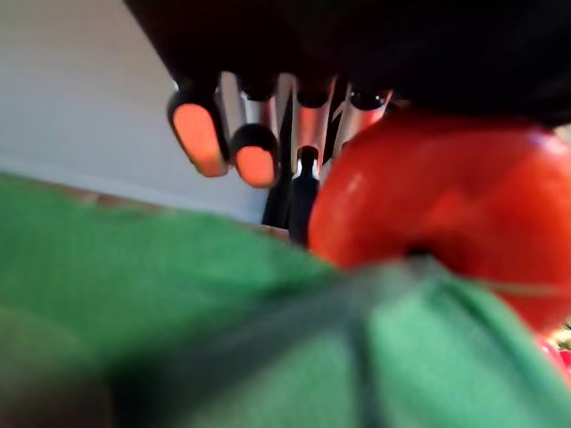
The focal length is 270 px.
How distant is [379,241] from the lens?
0.230 ft

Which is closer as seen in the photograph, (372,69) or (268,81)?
(372,69)

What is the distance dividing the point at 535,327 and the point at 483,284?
18 millimetres

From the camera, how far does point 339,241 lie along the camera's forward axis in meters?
0.072

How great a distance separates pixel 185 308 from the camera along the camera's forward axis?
56 millimetres

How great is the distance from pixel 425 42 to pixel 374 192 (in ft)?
0.106

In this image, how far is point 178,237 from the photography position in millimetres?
65

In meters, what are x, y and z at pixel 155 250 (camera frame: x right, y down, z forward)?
(-0.032, 0.006, 0.062)

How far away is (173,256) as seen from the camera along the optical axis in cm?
6.3

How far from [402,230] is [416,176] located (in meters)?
0.014

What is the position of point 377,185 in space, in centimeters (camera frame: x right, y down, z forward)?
(2.1, -0.9, 6.8)

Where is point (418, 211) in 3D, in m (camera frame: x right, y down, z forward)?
(0.032, -0.003, 0.067)

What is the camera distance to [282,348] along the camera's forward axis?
0.050 meters

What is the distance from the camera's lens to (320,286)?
62 mm

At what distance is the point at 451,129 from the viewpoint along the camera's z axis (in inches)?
2.21

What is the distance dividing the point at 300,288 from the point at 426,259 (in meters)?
0.032

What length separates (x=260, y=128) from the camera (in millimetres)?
100

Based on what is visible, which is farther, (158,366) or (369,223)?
(369,223)

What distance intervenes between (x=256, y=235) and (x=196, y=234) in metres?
0.015

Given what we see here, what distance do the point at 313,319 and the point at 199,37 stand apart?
0.232 ft

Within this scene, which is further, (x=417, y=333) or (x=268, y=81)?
(x=268, y=81)
